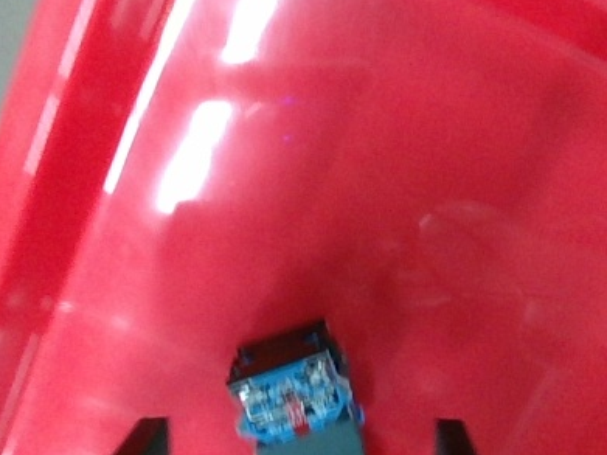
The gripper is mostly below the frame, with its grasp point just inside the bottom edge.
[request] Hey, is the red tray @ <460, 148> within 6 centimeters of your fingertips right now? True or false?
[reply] false
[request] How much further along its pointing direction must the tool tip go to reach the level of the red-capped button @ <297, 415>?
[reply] about 1.5 centimeters
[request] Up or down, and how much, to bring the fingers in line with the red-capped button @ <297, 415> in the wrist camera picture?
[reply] up: 0.2 centimeters
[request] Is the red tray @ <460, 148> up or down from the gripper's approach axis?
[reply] up
